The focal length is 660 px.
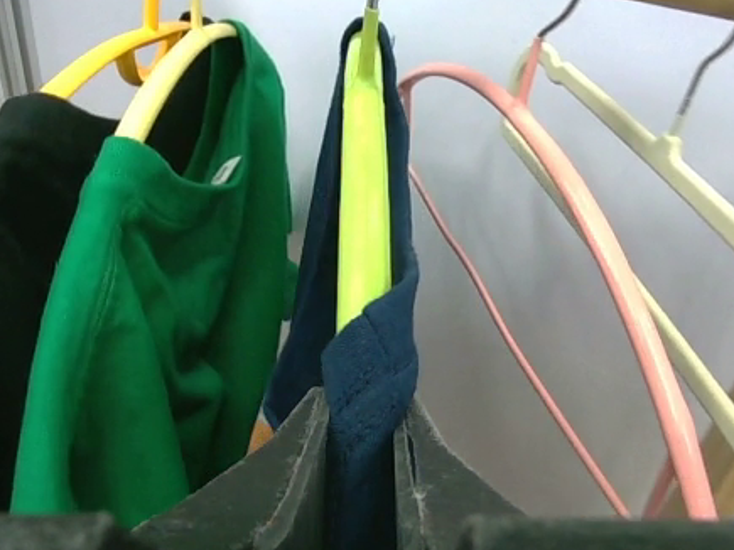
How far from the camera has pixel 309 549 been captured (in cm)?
9.2

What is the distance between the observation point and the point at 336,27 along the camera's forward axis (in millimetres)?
564

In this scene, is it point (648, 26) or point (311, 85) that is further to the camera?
point (311, 85)

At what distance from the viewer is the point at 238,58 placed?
38.2 centimetres

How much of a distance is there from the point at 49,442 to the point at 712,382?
0.250 metres

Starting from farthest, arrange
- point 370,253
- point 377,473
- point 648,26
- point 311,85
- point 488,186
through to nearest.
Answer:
point 311,85 > point 488,186 > point 648,26 > point 370,253 > point 377,473

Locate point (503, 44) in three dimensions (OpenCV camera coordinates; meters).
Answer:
(0.102, -0.171, 0.498)

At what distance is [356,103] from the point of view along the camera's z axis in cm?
18.4

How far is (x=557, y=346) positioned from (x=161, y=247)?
398 mm

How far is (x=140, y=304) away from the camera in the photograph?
0.255m

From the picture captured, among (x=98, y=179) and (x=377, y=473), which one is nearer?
(x=377, y=473)

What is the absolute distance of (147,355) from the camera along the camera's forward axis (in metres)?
0.239

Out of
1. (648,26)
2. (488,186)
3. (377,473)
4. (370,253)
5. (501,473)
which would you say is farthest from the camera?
(501,473)

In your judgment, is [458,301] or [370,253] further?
[458,301]

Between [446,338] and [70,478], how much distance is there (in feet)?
1.484

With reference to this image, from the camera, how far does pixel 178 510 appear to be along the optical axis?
0.264 ft

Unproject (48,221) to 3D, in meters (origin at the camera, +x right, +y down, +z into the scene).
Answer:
(-0.111, -0.018, 0.234)

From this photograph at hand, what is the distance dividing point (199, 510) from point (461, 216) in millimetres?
510

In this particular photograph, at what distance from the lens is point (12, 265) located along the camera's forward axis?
0.217 m

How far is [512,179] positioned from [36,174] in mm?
385

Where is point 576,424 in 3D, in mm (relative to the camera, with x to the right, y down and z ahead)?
(195, 139, 596)

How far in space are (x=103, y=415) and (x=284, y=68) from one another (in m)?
0.445

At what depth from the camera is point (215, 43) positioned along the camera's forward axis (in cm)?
35.2
